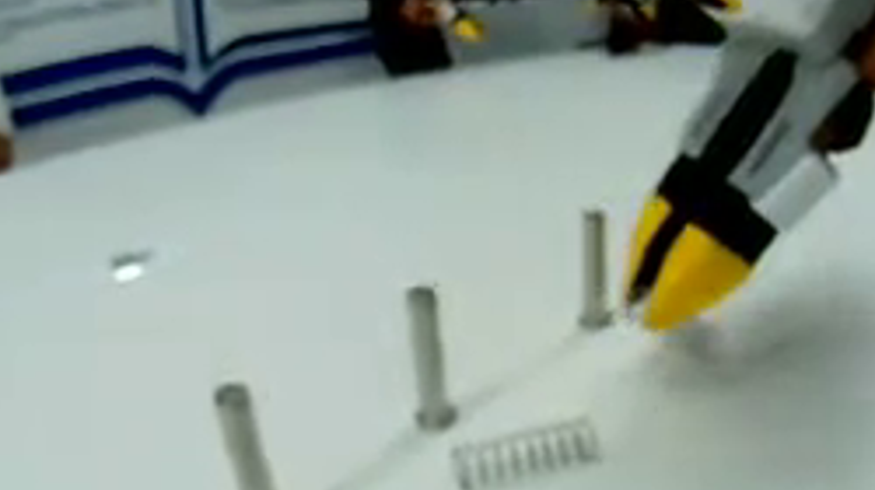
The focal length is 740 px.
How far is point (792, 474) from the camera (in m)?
0.248
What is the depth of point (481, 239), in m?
0.503
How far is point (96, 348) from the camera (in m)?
0.366
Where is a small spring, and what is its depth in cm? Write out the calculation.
Pixel: (502, 460)
Edge pixels: (455, 472), (598, 439)
Size in the image = √((598 - 455)² + (472 - 439)²) = 147 px
Real size ≈ 5.6 cm
Distance = focal length × real size / size in the image = 740 × 5.6 / 147 = 28.2 cm
